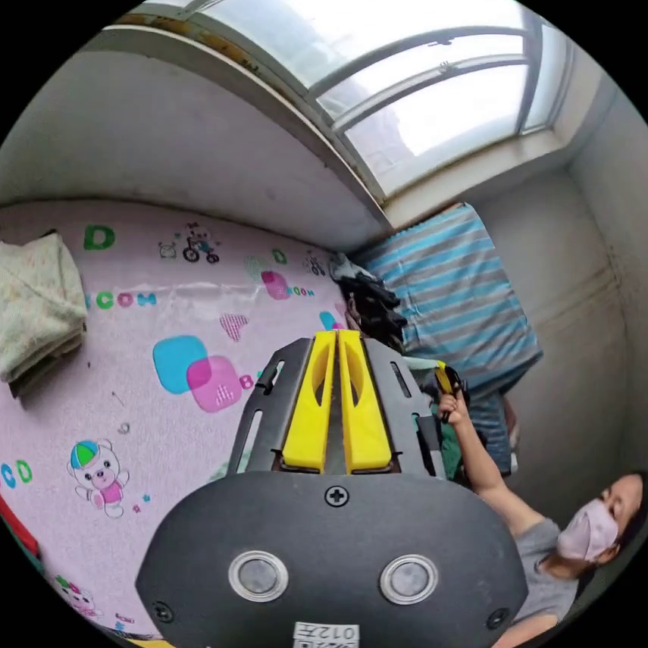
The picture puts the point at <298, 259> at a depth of 1.1 meters.
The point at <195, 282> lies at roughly 0.6 meters from the camera.
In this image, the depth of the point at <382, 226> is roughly 1.4 meters.
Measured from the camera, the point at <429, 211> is 1.3 meters away.
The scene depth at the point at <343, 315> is 1.2 meters.
